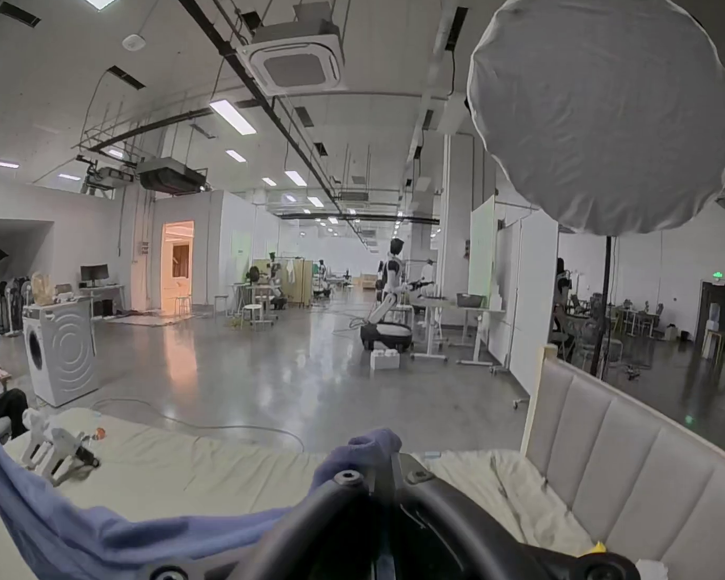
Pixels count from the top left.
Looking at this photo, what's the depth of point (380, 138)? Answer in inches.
Estimated at 269.9 in.
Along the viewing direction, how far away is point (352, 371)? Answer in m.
Depth: 3.281 m.
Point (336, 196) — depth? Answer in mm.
About 7502 mm from the camera.
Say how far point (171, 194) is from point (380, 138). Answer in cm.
543.3 cm or so.
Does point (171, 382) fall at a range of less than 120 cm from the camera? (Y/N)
N
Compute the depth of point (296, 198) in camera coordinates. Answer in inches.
The camera is 300.3 in from point (296, 198).
